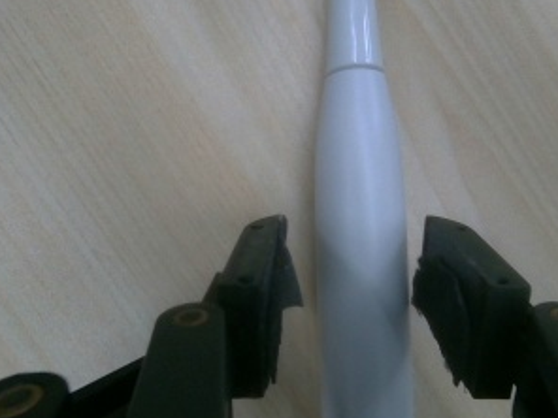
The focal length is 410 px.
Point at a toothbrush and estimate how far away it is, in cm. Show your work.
Location: (362, 281)
Opposite edges: (318, 222), (405, 218)
Size in the image = √((405 − 318)² + (222 − 218)²) = 87 px
Real size ≈ 2.1 cm
Depth = focal length × real size ÷ size in the image = 410 × 2.1 ÷ 87 = 9.9 cm
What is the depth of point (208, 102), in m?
0.12
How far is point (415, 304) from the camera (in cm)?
9.9
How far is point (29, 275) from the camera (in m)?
0.12
